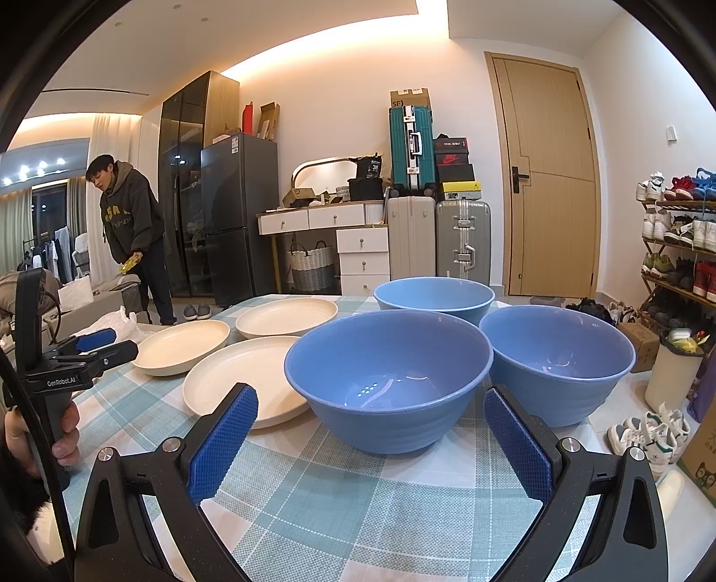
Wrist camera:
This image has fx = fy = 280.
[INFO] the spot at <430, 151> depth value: 1.70 m
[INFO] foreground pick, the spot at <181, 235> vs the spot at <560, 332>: The spot at <560, 332>
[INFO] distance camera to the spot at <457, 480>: 0.19 m
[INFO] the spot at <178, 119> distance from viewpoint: 2.01 m
